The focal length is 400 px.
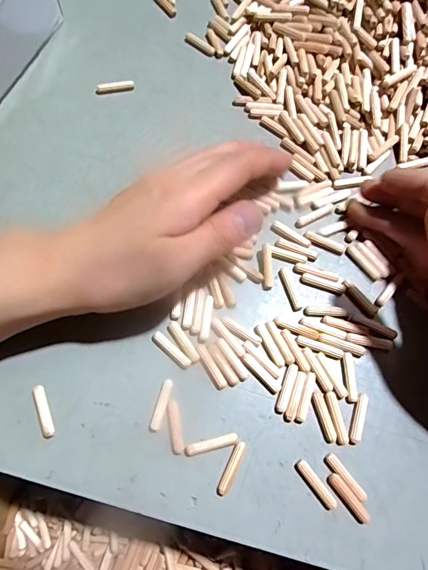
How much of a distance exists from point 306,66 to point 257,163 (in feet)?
0.409

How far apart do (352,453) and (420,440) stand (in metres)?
0.044

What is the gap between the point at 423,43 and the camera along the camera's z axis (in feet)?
1.000

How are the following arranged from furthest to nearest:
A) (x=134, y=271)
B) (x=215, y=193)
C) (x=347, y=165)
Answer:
(x=347, y=165)
(x=215, y=193)
(x=134, y=271)

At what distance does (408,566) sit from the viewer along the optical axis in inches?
8.55

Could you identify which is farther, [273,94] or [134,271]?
[273,94]

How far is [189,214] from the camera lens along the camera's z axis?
21.3cm

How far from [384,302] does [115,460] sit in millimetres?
194

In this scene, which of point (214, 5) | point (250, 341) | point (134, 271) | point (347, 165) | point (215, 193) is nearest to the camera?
point (134, 271)

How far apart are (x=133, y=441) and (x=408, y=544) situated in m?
0.163

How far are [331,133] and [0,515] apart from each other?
39.6 cm

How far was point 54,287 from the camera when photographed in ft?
0.663

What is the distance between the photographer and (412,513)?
22.6 centimetres

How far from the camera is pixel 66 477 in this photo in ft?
0.737

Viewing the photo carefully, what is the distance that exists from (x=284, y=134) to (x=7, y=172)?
0.203 meters

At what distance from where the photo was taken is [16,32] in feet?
0.937

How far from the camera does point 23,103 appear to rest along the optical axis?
30.8cm

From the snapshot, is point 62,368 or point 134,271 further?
point 62,368

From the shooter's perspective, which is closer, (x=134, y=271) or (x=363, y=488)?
(x=134, y=271)

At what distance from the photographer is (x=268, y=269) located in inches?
10.42

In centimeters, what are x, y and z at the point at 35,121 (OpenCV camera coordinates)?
(-13.4, -12.3, 30.2)

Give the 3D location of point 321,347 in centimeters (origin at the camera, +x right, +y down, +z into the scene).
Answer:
(6.7, 3.9, 24.9)

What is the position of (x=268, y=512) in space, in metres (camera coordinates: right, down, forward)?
(0.031, 0.127, 0.223)
